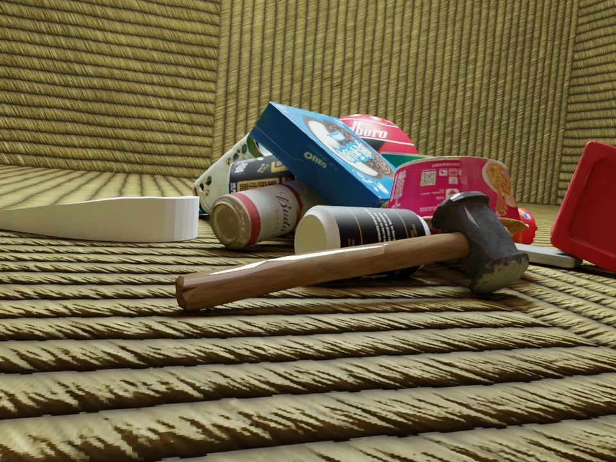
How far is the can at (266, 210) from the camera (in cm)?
76.0
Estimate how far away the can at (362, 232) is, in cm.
58.7
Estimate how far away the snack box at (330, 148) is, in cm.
84.3
